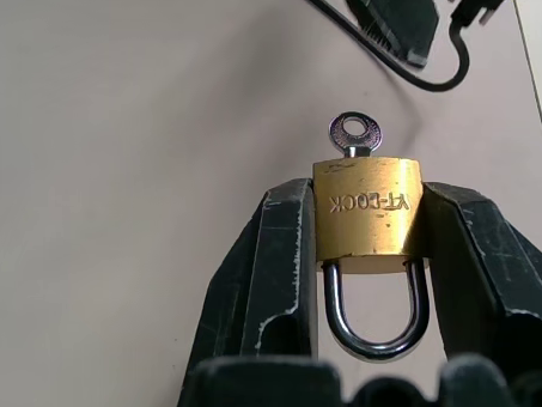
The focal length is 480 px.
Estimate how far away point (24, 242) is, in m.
0.161
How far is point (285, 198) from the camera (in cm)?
8.8
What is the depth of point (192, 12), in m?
0.247
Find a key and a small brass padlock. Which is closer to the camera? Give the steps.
Key: at (355, 137), depth ≈ 11.5 cm
Small brass padlock: at (366, 214), depth ≈ 9.4 cm
Compare the depths: 9.4 < 11.5
Closer: small brass padlock
